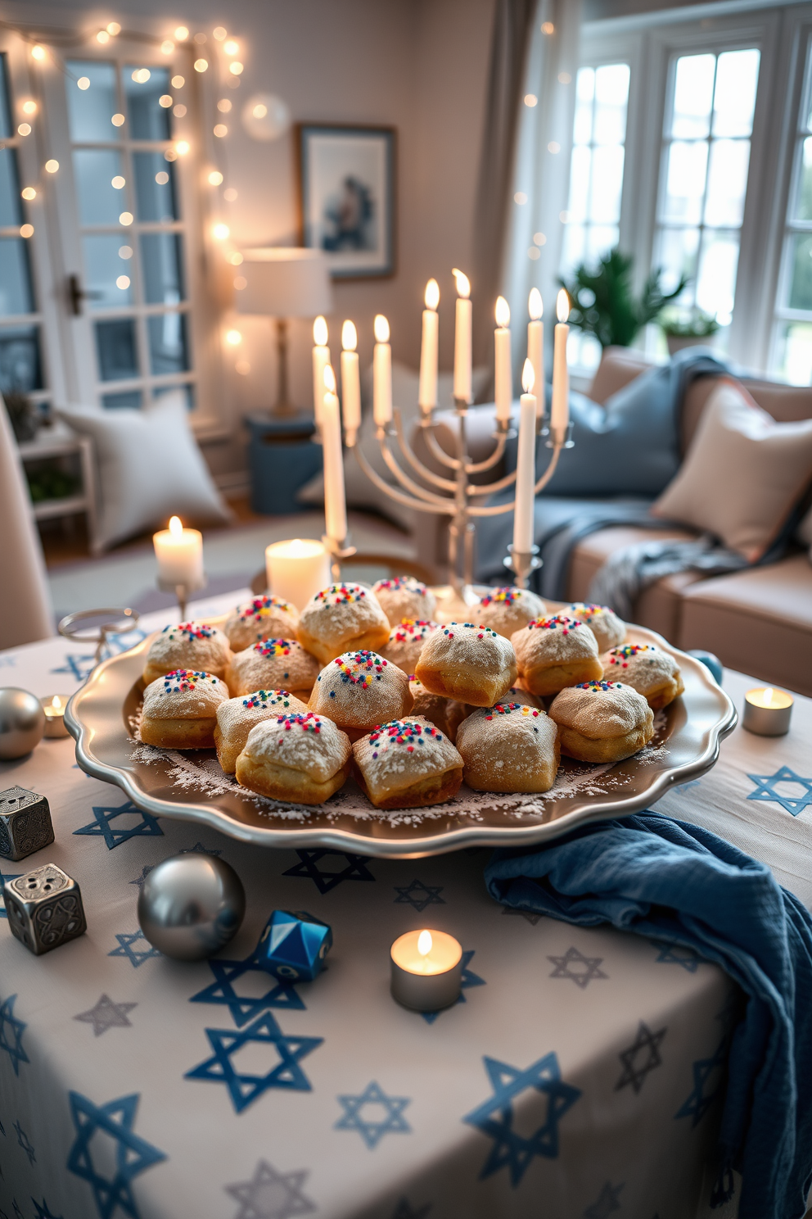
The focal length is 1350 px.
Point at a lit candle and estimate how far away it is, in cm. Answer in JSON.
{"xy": [526, 467], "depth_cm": 141.2}
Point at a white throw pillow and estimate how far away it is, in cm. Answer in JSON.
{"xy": [147, 467], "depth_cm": 330.4}
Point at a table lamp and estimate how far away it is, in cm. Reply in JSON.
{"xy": [284, 297], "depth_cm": 349.6}
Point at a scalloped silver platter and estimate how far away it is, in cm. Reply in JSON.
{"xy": [406, 827], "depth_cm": 107.3}
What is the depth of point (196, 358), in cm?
379.3
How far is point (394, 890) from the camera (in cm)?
112.5
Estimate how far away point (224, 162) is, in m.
3.623
